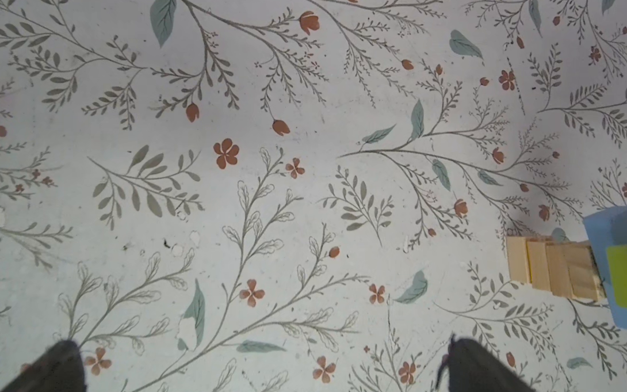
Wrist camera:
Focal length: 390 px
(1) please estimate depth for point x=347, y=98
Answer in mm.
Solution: 269 millimeters
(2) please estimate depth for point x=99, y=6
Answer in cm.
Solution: 20.9 centimeters
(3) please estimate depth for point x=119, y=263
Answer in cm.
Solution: 21.1 centimeters
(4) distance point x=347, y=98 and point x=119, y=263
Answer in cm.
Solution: 17.3 centimeters
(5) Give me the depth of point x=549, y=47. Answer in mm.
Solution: 343 millimeters
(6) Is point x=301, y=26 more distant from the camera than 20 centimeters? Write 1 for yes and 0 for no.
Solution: 1
